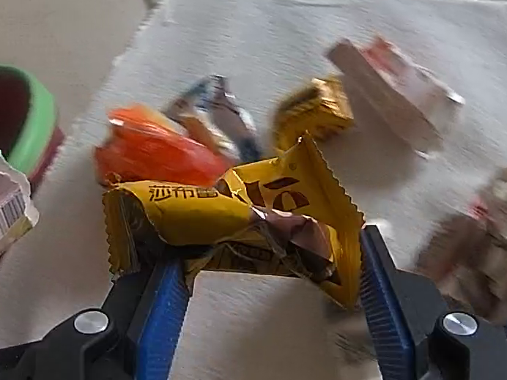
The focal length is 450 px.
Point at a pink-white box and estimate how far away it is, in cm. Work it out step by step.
Pixel: (397, 89)
Endpoints: (373, 111), (413, 60)
Size in pixels = √((413 − 373)² + (111 − 60)²) = 65 px
Real size ≈ 4.6 cm
Distance from the camera = focal length × real size ÷ size in pixels = 450 × 4.6 ÷ 65 = 31.8 cm
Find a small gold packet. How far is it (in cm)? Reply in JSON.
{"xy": [316, 111], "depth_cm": 29.4}
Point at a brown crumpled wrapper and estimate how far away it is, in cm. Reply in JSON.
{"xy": [500, 243], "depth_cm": 20.1}
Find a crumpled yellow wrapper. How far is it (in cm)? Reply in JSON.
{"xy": [243, 221], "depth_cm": 10.2}
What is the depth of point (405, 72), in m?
0.30
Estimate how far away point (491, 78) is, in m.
0.33
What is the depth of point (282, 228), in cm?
10.4
